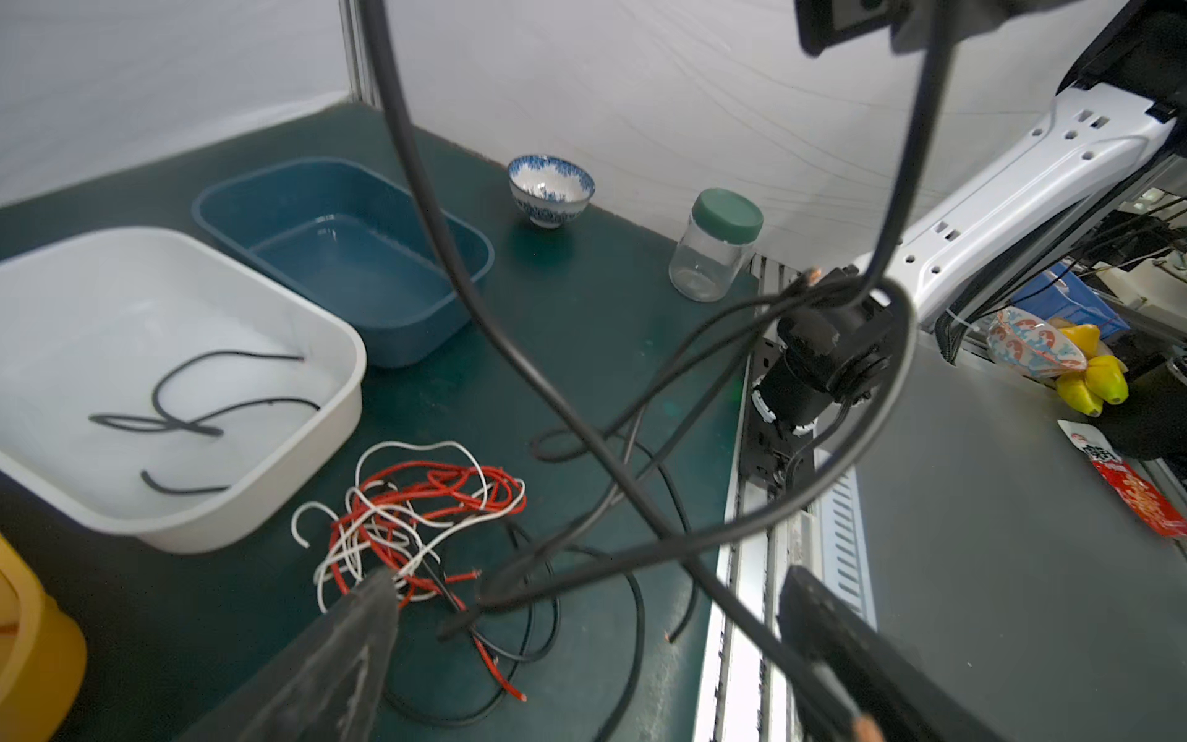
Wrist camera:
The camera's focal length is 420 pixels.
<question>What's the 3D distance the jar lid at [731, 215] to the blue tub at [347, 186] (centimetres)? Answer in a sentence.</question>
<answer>A string stretched from the jar lid at [731, 215] to the blue tub at [347, 186] would measure 43cm.</answer>
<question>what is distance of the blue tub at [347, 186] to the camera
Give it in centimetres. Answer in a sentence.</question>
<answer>Measured from the camera, the blue tub at [347, 186] is 46cm away.</answer>
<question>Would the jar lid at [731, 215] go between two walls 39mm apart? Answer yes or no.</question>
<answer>No.</answer>
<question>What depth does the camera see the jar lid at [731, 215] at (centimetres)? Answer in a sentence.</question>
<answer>The jar lid at [731, 215] lies at roughly 47cm from the camera.</answer>
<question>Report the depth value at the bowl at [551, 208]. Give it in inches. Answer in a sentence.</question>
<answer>The bowl at [551, 208] has a depth from the camera of 21in.</answer>
